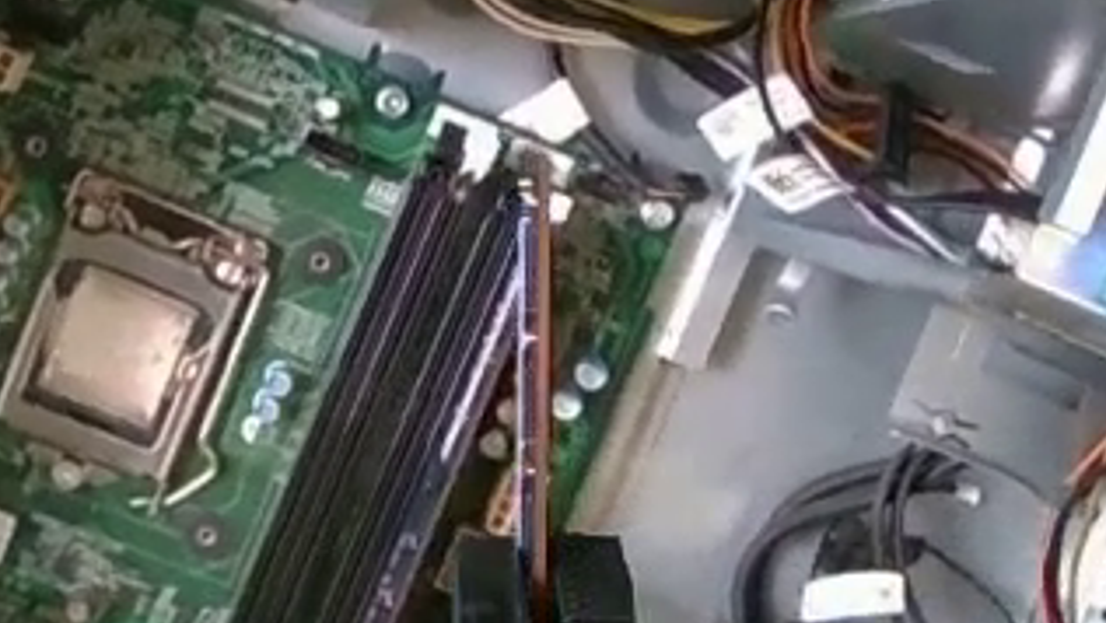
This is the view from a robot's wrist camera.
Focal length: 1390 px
To be horizontally centred in the photo, the green motherboard at (1, 285) would need to move right.
In order to be centred horizontally, the CPU socket would have to be shifted to the right.
